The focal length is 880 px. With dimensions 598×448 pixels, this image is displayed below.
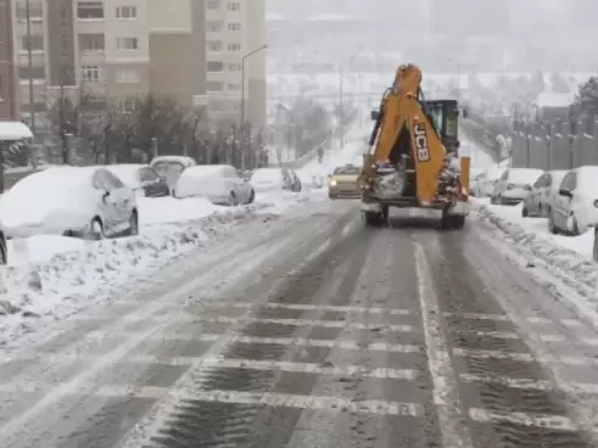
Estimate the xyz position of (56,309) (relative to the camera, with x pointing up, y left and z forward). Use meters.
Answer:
(-0.92, 2.58, 9.18)

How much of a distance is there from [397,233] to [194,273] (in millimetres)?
8097

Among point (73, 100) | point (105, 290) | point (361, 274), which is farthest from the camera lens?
point (73, 100)

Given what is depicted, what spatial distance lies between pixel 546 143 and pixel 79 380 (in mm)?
57172

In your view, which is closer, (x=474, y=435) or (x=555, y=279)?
(x=474, y=435)

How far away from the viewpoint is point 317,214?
2530 centimetres

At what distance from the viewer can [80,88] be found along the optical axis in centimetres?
6056

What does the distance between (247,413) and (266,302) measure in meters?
4.14

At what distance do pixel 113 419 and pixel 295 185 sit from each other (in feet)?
136

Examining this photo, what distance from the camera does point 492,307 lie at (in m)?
9.90

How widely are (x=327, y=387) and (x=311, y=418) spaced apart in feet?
2.42

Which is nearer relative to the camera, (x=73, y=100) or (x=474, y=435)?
(x=474, y=435)

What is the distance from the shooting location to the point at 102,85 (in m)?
74.0

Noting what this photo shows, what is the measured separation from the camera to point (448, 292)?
35.6 ft

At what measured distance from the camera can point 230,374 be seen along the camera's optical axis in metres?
6.76

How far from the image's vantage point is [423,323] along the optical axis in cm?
890

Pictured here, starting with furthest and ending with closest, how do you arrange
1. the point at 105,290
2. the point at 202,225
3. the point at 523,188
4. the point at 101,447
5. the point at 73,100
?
the point at 73,100
the point at 523,188
the point at 202,225
the point at 105,290
the point at 101,447

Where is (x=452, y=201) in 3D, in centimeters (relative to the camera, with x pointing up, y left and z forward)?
(51, -343, 2014)

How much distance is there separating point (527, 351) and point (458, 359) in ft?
2.60

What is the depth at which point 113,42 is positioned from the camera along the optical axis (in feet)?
241

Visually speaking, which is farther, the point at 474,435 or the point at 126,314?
the point at 126,314

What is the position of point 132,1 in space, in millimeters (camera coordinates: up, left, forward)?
(18599, 13935, 72636)

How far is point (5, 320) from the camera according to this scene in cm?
848
